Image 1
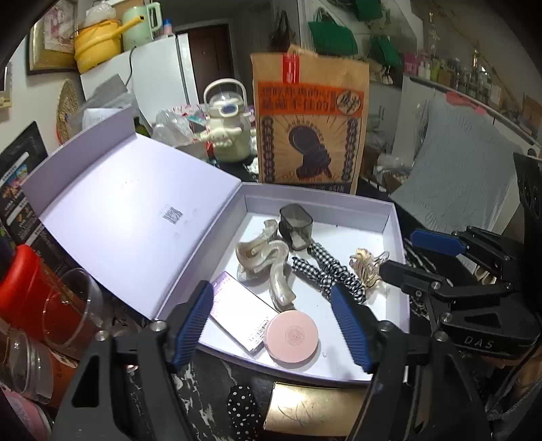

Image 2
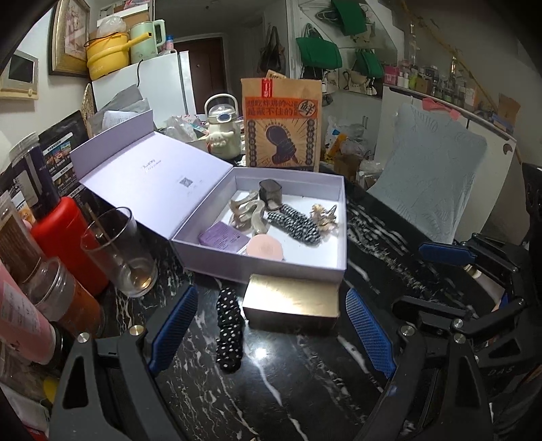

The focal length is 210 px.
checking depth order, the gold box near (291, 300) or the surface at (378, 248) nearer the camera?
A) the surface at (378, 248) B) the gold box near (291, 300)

B

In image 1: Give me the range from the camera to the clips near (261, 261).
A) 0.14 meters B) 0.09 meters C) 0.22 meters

C

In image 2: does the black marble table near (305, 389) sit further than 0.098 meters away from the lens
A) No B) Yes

B

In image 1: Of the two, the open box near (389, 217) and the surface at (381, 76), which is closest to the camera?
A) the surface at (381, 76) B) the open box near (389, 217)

B

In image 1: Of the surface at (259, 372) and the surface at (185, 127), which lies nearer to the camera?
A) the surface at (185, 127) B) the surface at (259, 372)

B

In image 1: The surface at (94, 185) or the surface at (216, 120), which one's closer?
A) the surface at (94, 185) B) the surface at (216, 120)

A

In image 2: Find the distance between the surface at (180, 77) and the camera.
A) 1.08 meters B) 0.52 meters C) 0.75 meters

C

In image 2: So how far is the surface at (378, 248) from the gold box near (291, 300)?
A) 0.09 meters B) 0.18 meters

B

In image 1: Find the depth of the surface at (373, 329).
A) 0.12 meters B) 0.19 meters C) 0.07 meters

C

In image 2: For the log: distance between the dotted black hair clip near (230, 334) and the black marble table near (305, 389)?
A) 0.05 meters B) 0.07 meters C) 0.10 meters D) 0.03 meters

C

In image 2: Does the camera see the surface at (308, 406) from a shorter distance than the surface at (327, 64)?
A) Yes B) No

A

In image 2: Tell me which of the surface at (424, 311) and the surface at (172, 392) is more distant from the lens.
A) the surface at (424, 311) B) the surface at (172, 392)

B

